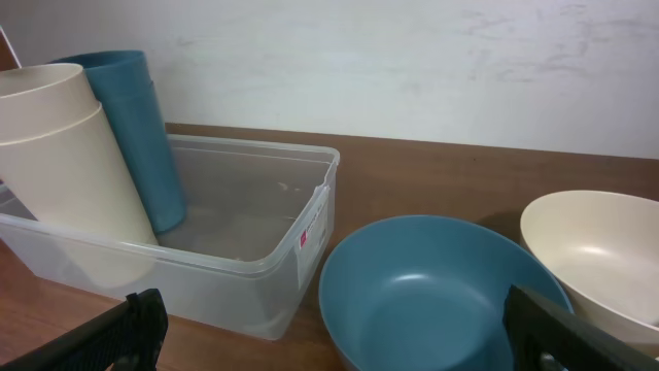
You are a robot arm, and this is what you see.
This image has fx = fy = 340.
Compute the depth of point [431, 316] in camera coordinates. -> 28cm
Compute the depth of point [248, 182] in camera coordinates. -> 42cm
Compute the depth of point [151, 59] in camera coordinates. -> 70cm
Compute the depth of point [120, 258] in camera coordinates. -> 26cm
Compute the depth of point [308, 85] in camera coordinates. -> 62cm
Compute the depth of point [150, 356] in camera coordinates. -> 9cm
